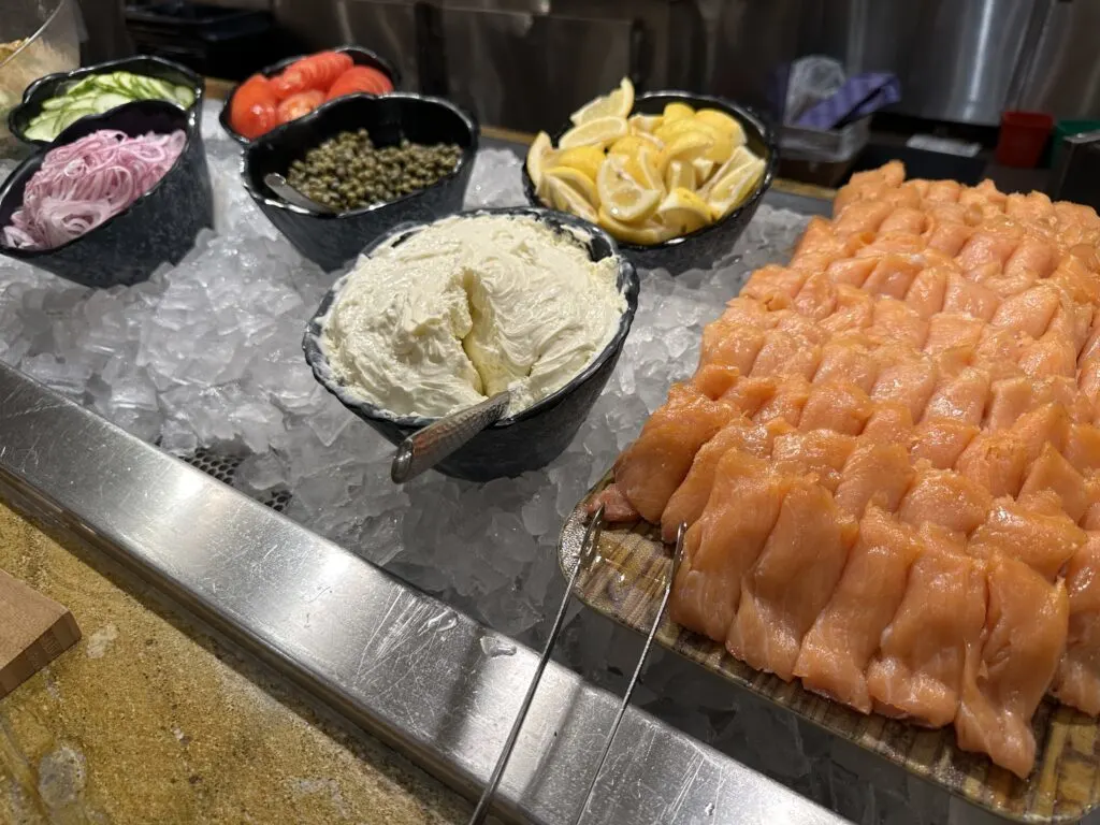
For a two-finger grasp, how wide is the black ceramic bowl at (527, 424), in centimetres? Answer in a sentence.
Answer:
It's about 14.5 cm across.
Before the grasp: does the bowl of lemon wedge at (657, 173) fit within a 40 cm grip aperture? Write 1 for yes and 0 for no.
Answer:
1
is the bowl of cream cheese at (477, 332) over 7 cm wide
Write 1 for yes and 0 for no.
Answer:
1
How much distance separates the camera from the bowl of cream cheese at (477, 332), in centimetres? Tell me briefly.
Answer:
Around 56.0 cm.
